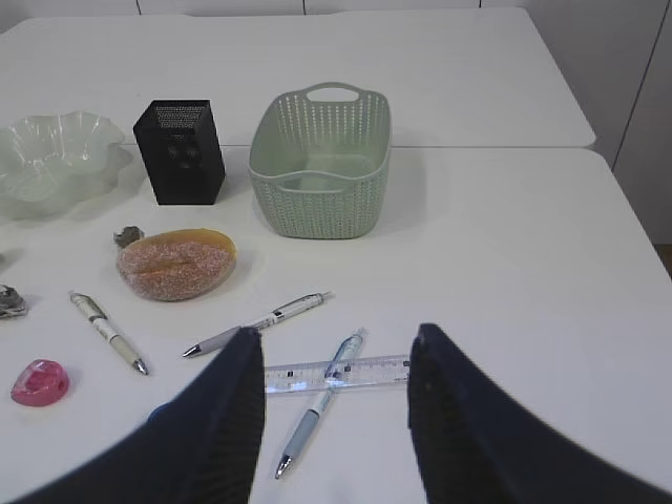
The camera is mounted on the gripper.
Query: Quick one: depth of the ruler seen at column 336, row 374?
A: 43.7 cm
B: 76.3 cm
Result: A
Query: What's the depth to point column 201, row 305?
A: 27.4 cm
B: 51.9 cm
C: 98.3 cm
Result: B
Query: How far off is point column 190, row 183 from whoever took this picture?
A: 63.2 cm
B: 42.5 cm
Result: A
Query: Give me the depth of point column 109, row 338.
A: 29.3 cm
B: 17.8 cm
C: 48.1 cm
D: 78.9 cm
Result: C
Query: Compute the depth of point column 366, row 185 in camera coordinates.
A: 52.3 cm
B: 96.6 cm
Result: A
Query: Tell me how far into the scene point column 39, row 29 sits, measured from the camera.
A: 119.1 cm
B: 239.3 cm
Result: A
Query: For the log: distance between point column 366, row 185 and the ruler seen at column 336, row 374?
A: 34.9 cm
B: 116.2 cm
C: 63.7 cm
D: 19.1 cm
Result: D
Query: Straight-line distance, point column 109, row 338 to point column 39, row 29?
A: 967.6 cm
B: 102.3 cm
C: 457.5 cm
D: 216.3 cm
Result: B
